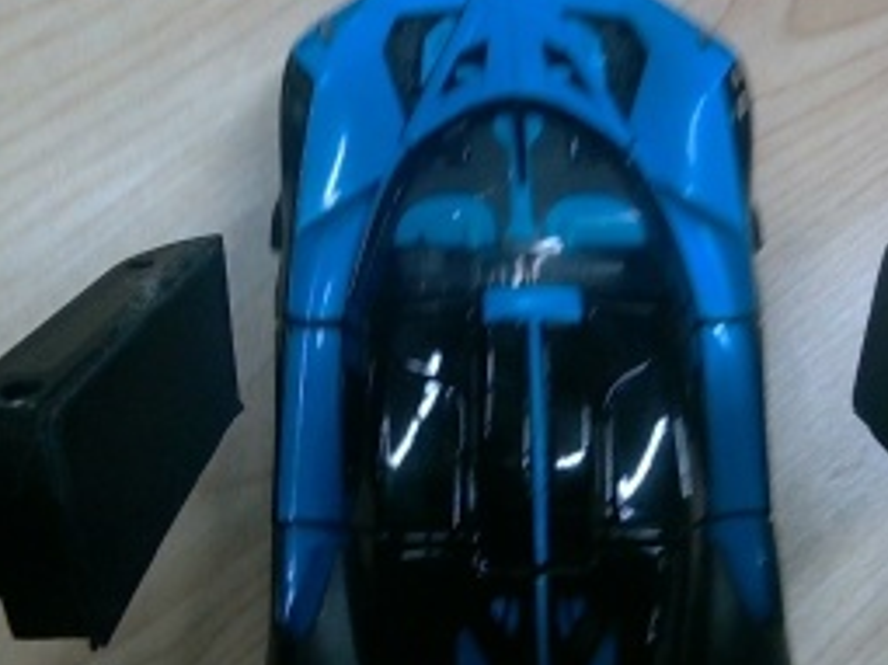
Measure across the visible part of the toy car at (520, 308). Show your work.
Real span: about 6.0 cm
Edges: (280, 308), (753, 308)
Span in the image = 753 - 280 = 473 px
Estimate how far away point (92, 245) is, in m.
0.12
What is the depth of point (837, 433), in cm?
12.1
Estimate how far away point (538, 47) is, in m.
0.10
